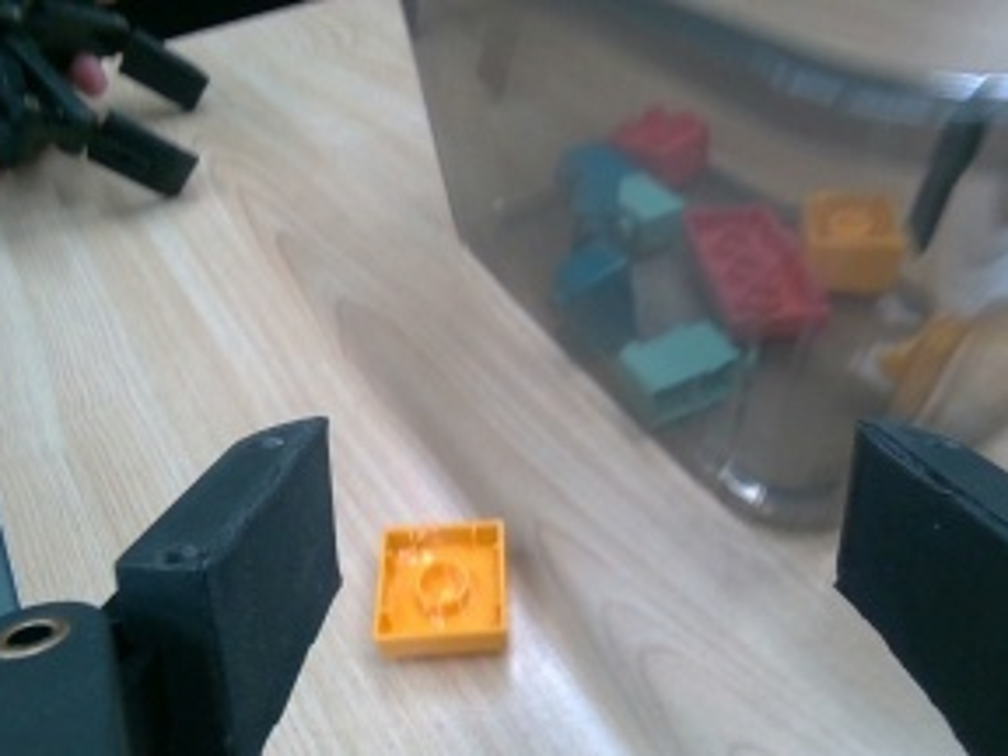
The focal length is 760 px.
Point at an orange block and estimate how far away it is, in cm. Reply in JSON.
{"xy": [442, 561], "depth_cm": 19.2}
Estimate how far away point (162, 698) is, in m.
0.069
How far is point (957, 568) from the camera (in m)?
0.077
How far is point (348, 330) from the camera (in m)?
0.276
